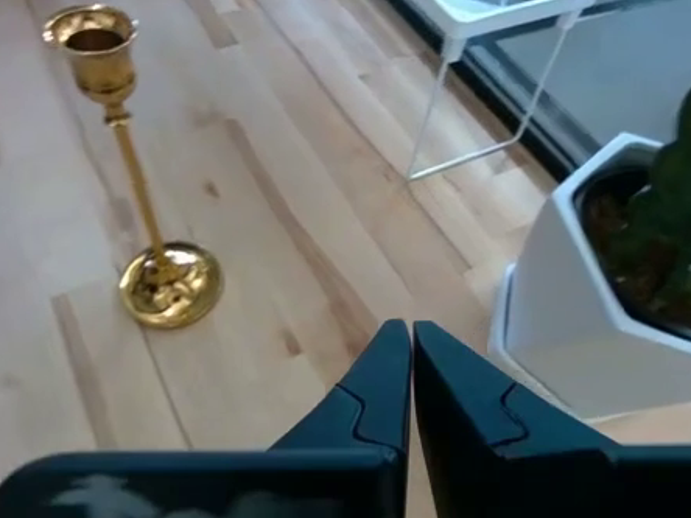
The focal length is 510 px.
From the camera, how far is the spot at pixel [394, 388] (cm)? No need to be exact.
7 cm
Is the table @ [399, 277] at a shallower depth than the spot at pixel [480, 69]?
Yes
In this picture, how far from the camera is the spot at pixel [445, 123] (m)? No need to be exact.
0.47 m
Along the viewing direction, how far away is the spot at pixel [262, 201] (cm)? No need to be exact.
40 cm
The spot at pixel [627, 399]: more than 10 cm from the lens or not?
Yes
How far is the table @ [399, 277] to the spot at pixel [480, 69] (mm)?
253 mm
